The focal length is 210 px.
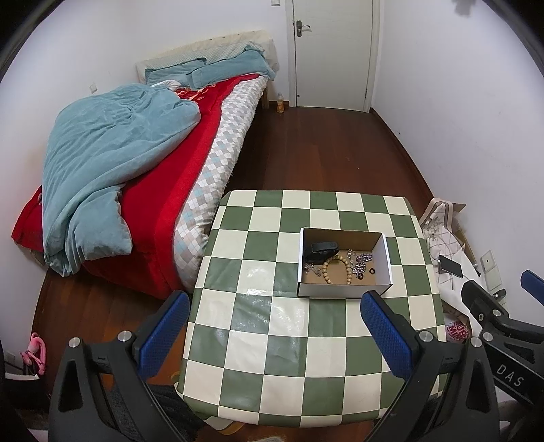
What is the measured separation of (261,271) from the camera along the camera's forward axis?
0.445 metres

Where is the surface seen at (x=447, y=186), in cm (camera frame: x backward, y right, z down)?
(-89.6, 103.1, -25.8)

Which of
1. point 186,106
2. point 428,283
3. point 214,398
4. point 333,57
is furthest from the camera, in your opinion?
point 333,57

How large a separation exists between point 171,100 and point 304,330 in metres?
1.010

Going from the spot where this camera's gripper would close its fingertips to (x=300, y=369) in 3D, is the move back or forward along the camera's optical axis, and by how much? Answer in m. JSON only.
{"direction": "forward", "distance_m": 0.188}

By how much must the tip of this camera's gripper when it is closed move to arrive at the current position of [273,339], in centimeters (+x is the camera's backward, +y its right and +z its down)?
(-22.6, -0.1, 17.2)

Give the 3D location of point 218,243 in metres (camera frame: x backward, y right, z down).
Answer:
(-0.494, -0.135, 0.031)

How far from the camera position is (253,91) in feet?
3.900

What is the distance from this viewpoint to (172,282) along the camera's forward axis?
0.535 meters

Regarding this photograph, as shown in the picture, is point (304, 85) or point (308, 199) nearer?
point (308, 199)

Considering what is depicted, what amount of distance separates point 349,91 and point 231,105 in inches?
62.36

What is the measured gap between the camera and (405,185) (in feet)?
4.110

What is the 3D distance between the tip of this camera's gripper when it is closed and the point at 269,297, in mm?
296

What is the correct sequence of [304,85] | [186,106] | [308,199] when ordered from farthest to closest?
[304,85], [186,106], [308,199]

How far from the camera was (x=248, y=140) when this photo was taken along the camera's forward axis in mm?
1629

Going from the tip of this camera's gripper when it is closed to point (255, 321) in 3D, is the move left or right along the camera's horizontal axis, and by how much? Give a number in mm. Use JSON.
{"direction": "left", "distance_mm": 37}

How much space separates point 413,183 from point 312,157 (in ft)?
2.598

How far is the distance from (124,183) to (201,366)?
590 millimetres

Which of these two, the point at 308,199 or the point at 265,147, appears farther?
the point at 265,147

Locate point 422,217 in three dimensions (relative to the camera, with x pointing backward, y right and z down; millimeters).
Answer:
(-784, 685, -59)

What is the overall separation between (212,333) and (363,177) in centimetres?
130.6

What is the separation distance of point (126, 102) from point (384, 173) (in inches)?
68.56

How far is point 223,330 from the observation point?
0.368 m

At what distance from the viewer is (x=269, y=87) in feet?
6.181

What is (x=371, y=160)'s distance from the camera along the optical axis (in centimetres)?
141.1

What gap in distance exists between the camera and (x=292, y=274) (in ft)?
1.434

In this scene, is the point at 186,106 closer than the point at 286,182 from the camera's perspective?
Yes
